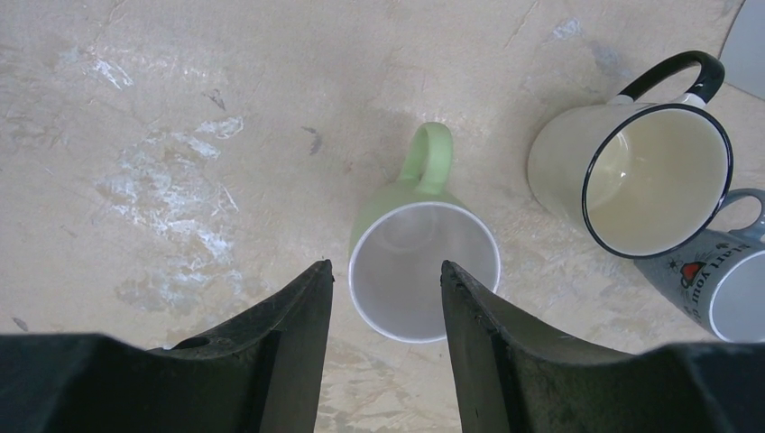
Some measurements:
Which way, left or right, should a helper shove the grey mug at 726,289, as seen by the camera, so the gap between it and the gripper grows? right
Which side should I shove the grey mug at 726,289 from, left or right, so it slides out of the frame across the closer side edge? left
